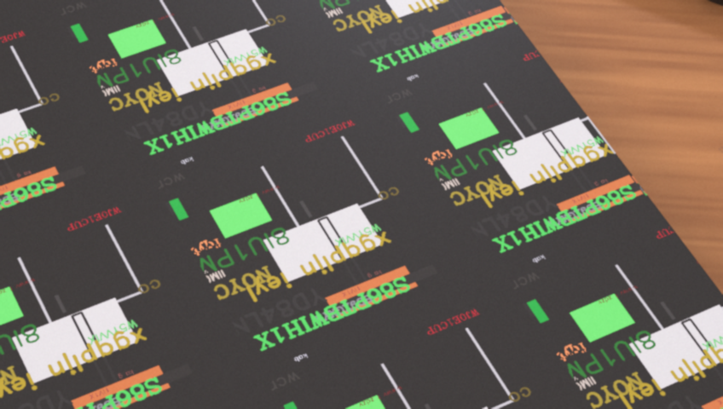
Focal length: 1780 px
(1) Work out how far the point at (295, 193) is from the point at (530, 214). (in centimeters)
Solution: 5.7 cm.
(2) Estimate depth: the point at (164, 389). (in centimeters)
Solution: 39.3 cm.
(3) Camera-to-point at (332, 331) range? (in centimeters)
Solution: 40.4 cm.
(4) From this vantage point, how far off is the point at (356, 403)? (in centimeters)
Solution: 39.3 cm.
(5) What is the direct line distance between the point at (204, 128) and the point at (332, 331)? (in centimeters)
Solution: 6.7 cm.
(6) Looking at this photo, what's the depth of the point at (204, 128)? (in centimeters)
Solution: 43.8 cm.
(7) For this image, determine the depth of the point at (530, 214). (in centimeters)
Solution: 42.6 cm.
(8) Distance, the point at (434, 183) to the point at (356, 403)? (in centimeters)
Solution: 6.5 cm.
